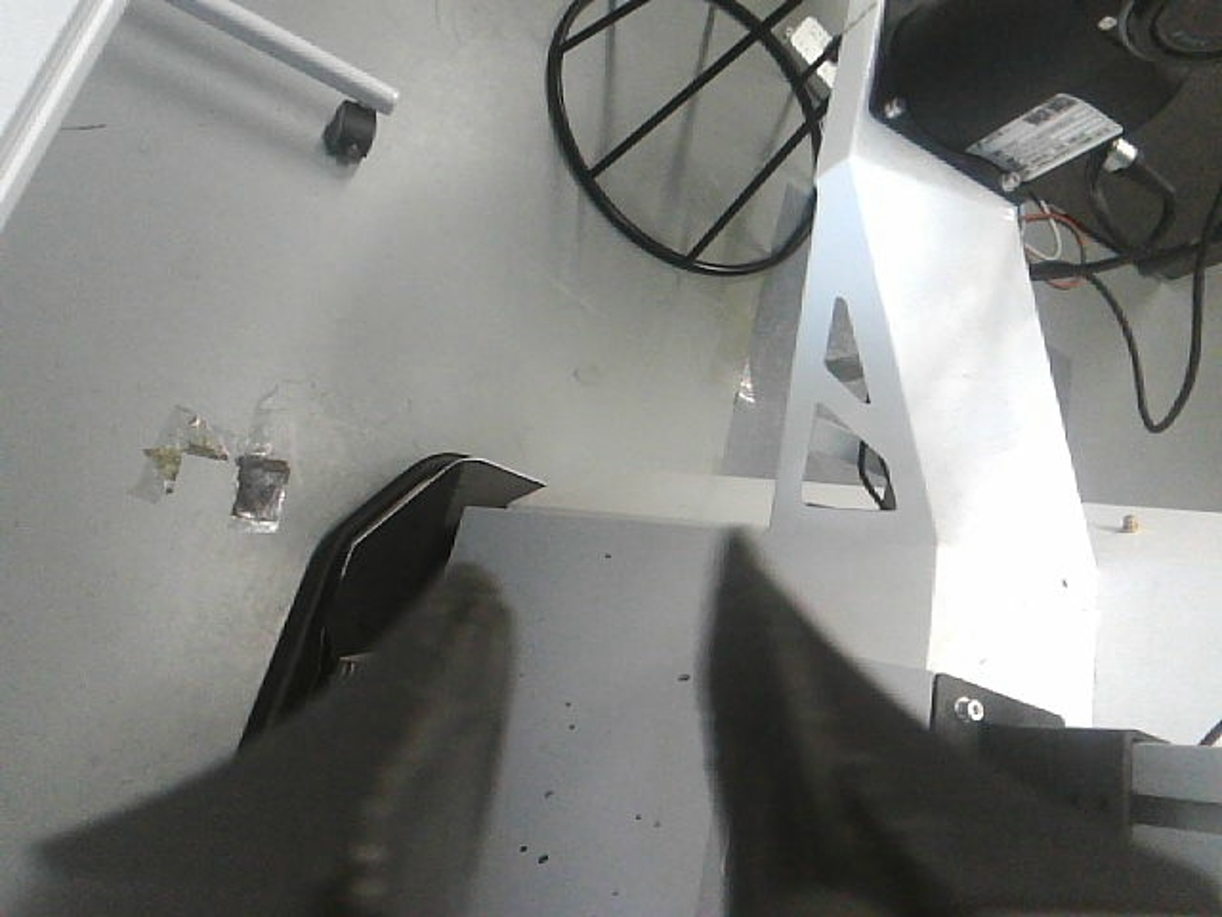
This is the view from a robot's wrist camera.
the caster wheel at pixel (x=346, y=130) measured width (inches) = 2.1
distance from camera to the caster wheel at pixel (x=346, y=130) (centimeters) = 108.0
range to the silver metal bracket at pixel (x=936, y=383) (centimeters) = 46.6
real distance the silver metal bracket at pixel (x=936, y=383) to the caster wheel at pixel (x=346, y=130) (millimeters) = 831
